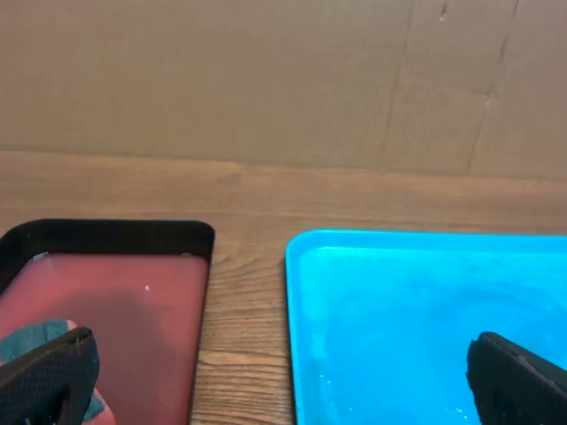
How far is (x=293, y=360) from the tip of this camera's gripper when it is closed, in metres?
0.19

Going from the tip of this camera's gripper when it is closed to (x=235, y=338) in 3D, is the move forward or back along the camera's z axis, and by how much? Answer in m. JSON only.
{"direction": "forward", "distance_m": 0.210}

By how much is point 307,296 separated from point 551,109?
0.50 metres

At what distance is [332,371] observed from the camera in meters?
0.28

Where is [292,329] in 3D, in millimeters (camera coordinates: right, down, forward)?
(7, 89, 292)

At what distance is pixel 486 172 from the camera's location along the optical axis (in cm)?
62.8

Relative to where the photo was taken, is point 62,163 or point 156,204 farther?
point 62,163

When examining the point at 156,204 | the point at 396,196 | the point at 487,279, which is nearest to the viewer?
the point at 487,279

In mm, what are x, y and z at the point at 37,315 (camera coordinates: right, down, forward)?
(-199, 83, 308)

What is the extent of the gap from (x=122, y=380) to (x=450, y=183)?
51.8 cm

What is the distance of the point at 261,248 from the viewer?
0.41 m

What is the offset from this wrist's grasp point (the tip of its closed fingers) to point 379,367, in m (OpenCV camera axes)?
(0.073, 0.083, 0.193)

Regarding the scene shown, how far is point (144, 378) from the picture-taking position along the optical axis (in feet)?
0.87

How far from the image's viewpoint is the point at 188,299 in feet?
1.10

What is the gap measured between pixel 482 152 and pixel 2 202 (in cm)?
68.3

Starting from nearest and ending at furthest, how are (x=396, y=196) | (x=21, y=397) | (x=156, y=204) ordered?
(x=21, y=397) < (x=156, y=204) < (x=396, y=196)

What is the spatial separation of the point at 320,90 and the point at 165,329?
0.41 metres

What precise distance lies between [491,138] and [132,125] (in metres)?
0.56

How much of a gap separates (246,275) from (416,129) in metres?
0.38

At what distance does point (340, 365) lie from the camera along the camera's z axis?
0.29m

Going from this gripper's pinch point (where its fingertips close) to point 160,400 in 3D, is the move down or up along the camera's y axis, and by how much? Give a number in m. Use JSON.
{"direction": "down", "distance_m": 0.090}

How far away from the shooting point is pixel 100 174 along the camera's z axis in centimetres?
55.2

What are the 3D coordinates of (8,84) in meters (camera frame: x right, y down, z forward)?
(-0.412, -0.192, 0.572)

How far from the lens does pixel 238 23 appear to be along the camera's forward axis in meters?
0.53

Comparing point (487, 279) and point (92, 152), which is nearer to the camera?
point (487, 279)

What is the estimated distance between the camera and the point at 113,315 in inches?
12.37

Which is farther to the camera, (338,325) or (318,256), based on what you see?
(318,256)
